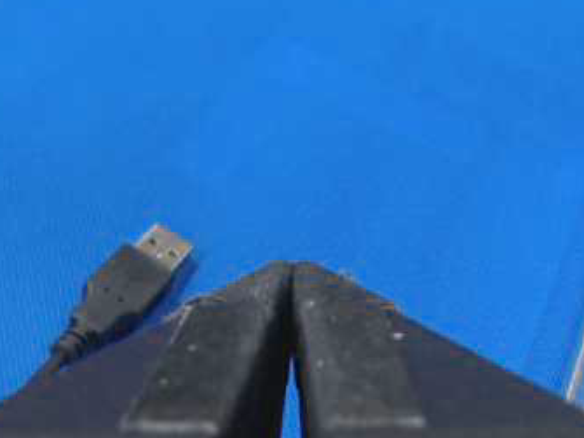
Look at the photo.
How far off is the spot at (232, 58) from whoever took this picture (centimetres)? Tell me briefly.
34.4 cm.
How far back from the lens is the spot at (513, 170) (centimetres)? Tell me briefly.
Close to 33.9 cm.
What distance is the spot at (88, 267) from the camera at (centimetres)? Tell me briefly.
The camera is 28.1 cm from the spot at (88, 267).
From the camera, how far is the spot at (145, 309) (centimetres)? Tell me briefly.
27.0 cm.
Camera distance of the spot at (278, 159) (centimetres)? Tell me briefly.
Roughly 32.0 cm from the viewpoint.
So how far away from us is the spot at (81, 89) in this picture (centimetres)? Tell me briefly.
Approximately 32.0 cm.
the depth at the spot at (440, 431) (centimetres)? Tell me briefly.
Somewhere near 8.1 cm.
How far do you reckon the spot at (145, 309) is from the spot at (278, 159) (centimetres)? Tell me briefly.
I'd say 7.0 cm.
